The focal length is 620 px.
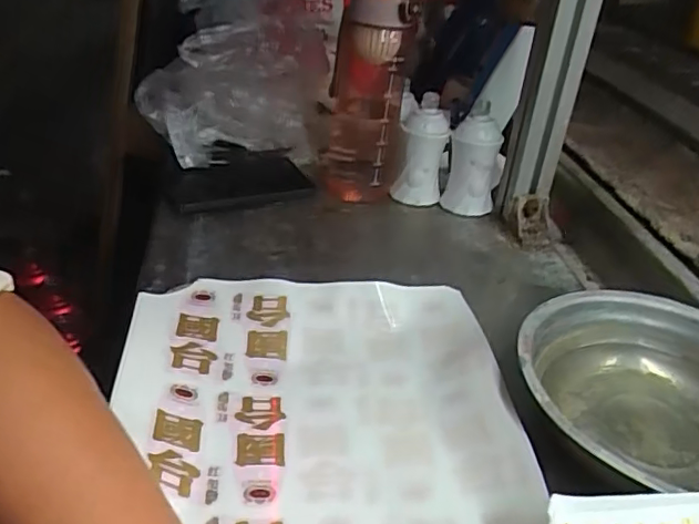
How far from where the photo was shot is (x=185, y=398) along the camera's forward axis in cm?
41.7

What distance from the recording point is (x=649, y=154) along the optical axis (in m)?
0.848

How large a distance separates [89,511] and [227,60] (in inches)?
26.32

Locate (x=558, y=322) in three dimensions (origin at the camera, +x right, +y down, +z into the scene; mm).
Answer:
(163, 48, 487)

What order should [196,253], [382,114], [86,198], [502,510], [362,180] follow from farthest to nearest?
1. [86,198]
2. [362,180]
3. [382,114]
4. [196,253]
5. [502,510]

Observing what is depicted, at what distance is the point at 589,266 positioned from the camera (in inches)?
27.91

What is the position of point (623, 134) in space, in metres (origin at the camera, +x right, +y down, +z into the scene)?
(0.364, -0.169, 0.847)

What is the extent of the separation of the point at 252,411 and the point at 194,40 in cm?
52.2

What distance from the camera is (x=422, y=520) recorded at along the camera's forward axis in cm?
36.3

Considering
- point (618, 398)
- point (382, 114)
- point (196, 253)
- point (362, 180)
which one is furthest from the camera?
point (362, 180)

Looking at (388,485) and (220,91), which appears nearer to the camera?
(388,485)

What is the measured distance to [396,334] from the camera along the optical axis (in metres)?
0.500

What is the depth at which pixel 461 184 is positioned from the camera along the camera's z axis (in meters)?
0.713

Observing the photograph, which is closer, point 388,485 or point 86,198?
point 388,485

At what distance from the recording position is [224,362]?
45.5cm

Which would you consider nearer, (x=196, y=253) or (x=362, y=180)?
(x=196, y=253)

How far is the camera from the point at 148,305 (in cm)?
48.0

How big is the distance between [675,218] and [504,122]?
21.4 centimetres

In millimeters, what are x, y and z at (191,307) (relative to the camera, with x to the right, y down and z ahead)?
(-128, 37, 494)

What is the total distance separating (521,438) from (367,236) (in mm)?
324

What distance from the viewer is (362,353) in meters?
0.482

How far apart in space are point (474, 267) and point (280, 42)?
0.359 m

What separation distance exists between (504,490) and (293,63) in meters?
0.589
